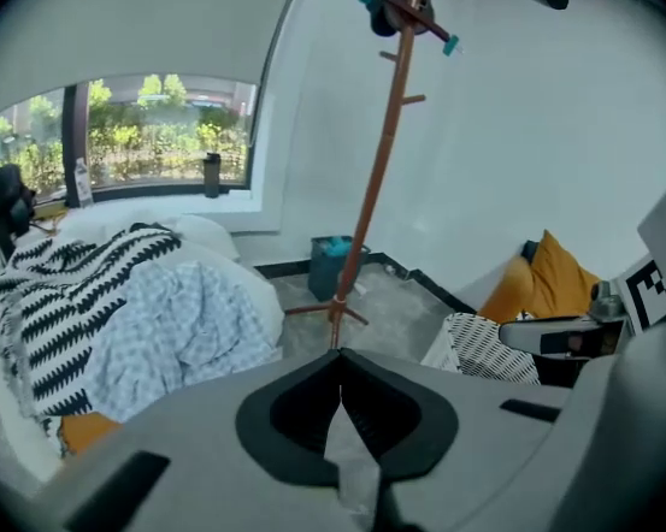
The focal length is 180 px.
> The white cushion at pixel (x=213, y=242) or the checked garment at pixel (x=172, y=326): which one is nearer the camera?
The checked garment, by the look of it.
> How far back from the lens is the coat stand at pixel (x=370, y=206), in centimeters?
43.4 centimeters or so.
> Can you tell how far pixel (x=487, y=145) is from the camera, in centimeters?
73.3 centimeters.
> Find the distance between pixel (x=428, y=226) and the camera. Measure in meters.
Estimated at 1.146 meters.
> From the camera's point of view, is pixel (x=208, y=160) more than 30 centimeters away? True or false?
true
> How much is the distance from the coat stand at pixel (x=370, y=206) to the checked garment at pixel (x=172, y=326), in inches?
Just about 19.1 inches.
